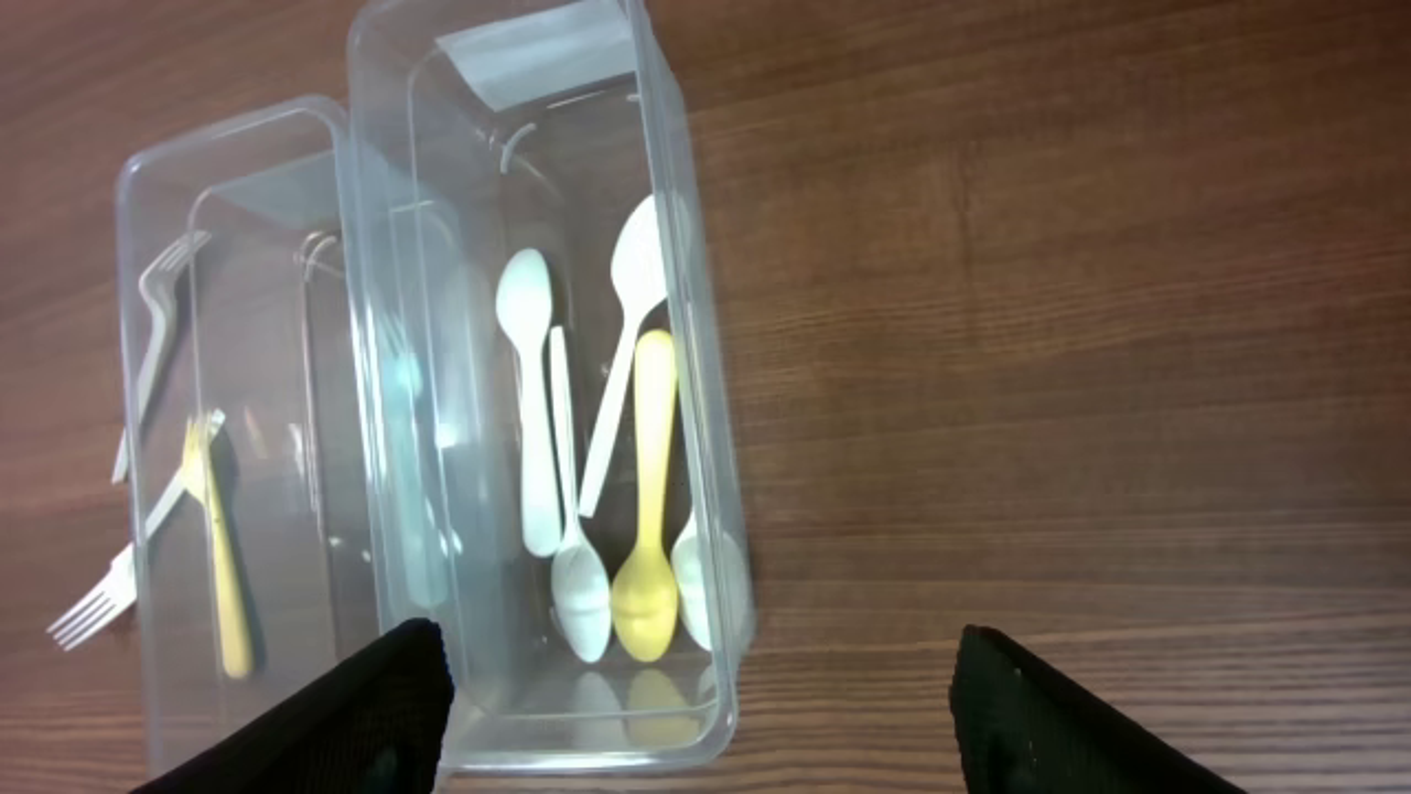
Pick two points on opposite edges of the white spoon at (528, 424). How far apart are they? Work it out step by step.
Actual size ≈ 15.9 cm
Edge pixels: (522, 250), (534, 554)
Apparent size = √((534 − 522)² + (554 − 250)²) = 304 px
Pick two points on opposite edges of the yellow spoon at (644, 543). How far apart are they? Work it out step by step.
Actual size ≈ 15.7 cm
Edge pixels: (644, 336), (644, 660)
Apparent size = 660 − 336 = 324 px
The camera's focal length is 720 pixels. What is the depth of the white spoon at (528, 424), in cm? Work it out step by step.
Distance = focal length × actual size ÷ apparent size = 720 × 15.9 ÷ 304 = 37.7 cm
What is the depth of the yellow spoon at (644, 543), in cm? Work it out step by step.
Distance = focal length × actual size ÷ apparent size = 720 × 15.7 ÷ 324 = 34.9 cm
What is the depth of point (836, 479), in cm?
33.7
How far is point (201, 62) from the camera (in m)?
0.46
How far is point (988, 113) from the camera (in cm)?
33.2
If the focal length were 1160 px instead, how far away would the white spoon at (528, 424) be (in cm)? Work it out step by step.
Distance = focal length × actual size ÷ apparent size = 1160 × 15.9 ÷ 304 = 60.7 cm
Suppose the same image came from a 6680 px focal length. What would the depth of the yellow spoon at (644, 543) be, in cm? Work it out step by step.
Distance = focal length × actual size ÷ apparent size = 6680 × 15.7 ÷ 324 = 323.7 cm
